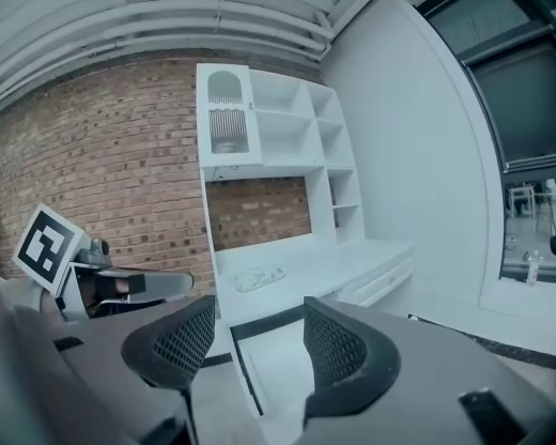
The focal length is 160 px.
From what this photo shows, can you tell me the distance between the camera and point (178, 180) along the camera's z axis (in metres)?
0.850

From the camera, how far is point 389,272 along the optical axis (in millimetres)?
628

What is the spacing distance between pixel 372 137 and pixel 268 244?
1123mm

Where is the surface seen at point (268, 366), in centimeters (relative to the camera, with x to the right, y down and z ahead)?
(-1.9, 41.5, 37.9)

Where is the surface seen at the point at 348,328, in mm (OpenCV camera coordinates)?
(35, 51, 68)

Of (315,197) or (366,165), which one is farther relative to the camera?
(366,165)

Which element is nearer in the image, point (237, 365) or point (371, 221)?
point (237, 365)

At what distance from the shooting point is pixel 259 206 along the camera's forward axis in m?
1.066

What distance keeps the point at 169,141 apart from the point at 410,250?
150.8 cm

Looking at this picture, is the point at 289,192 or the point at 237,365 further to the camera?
the point at 289,192

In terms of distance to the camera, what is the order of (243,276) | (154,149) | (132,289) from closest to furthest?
(132,289), (243,276), (154,149)

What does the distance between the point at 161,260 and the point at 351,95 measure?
75.00 inches

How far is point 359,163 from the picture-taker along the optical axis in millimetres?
1231

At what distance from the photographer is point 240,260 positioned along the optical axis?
92.7 cm

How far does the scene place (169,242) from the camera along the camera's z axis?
83.4 cm

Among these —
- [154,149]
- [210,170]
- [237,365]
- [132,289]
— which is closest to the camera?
[132,289]

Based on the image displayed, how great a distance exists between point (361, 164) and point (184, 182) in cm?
132.1

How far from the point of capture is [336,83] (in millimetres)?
1220

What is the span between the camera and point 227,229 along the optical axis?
980mm

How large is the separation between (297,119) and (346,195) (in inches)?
23.98

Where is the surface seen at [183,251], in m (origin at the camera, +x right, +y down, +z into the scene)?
(-0.561, 0.179, 0.867)

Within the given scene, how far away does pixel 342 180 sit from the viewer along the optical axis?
1114 millimetres

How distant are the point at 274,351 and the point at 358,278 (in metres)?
0.370
